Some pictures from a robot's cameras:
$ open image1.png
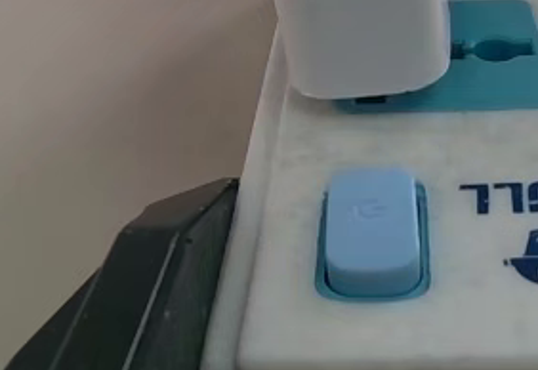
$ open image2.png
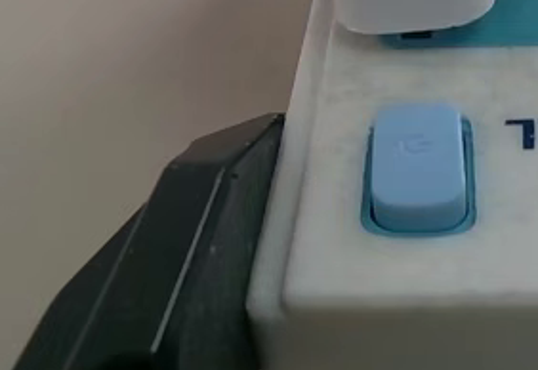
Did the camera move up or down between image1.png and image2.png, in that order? down
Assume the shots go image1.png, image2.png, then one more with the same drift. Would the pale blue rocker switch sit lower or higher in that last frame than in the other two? higher
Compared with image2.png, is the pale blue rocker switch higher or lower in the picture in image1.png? lower
